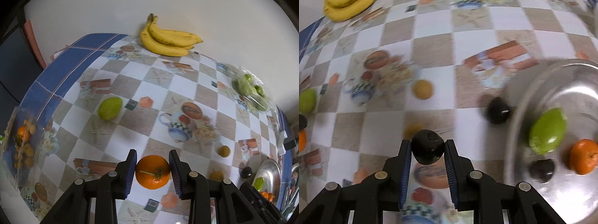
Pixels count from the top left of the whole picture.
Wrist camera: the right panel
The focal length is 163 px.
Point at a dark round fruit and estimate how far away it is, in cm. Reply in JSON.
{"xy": [427, 150], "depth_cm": 11.4}
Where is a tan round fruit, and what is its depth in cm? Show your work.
Location: (423, 89)
Endpoints: (411, 89), (434, 89)
Span in pixels = 434 - 411 = 23 px
Actual span ≈ 2.9 cm
Distance from the camera = focal length * actual span / span in pixels = 163 * 2.9 / 23 = 20.6 cm
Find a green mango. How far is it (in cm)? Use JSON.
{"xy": [548, 130], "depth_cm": 12.4}
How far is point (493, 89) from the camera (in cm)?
18.8
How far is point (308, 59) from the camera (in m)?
0.366
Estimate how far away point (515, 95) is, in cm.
17.7
